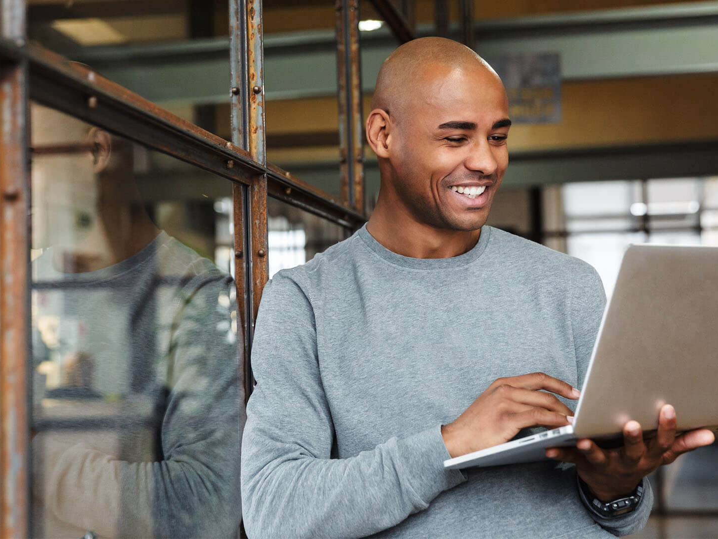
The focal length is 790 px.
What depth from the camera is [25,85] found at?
1.88 feet

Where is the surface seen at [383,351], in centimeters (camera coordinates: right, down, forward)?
(3, 11, 102)

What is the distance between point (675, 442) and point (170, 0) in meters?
0.97

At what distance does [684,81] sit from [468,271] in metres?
5.32

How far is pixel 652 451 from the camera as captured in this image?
2.87 feet

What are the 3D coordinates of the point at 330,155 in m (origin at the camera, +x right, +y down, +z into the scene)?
(-0.08, -0.32, 2.20)

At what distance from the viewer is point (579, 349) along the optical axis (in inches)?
42.1

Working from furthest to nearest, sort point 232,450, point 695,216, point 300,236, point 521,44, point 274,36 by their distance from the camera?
point 695,216 → point 521,44 → point 300,236 → point 274,36 → point 232,450

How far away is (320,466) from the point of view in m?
0.91

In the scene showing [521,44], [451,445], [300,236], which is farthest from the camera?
[521,44]

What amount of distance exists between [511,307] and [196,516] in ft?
1.60

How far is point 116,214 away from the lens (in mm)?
846

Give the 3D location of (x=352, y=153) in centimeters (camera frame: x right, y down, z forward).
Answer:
(-2, -28, 192)

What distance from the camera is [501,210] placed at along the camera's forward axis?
7858 mm

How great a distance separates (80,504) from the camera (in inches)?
30.1

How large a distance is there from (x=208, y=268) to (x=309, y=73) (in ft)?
3.55

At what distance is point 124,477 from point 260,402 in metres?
0.19

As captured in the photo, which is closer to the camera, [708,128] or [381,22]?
[381,22]

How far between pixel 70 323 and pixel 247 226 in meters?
0.46

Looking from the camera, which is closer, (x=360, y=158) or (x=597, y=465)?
(x=597, y=465)

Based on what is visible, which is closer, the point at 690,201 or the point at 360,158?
the point at 360,158

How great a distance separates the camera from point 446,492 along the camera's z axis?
967mm

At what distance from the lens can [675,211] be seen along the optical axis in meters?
7.52
